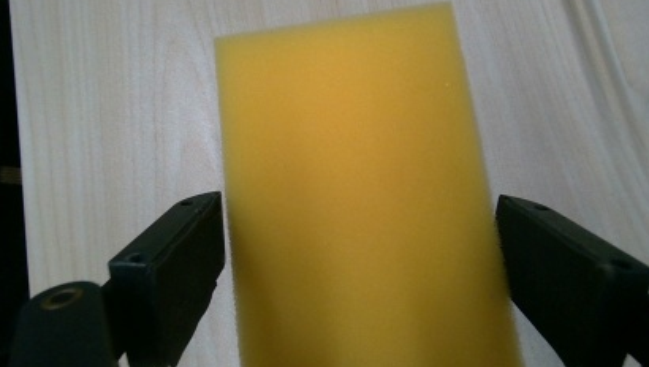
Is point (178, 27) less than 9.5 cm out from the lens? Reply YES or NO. NO.
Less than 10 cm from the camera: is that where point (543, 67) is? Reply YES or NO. NO.
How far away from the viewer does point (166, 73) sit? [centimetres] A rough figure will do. 14 cm.
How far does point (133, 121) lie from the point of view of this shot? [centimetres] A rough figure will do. 13 cm.
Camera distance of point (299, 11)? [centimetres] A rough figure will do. 14 cm.
